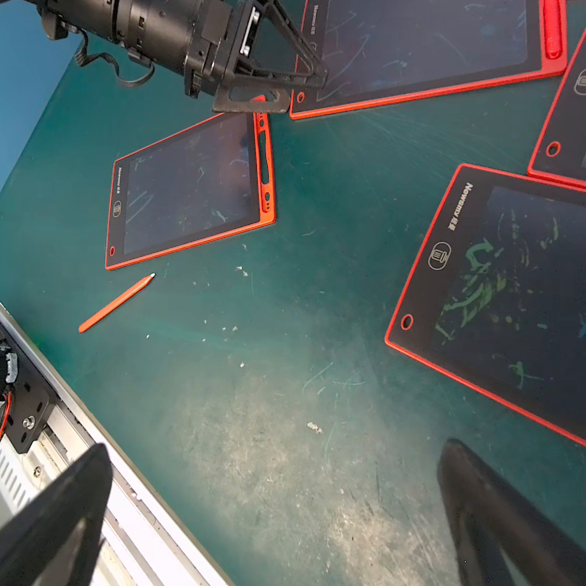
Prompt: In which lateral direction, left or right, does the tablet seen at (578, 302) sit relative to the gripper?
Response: right

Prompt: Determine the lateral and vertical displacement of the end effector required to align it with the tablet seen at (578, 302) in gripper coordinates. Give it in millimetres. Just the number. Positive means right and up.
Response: 193, -25

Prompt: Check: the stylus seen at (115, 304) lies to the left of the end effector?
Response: yes

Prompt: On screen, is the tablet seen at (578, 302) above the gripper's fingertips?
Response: yes

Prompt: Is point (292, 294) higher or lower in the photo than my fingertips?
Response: higher

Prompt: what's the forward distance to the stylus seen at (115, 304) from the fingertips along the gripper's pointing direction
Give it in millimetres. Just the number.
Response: 273

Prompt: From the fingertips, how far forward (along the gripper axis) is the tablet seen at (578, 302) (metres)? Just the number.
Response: 0.128

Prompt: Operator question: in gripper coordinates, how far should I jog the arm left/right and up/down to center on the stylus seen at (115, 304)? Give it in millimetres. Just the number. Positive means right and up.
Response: -180, -116

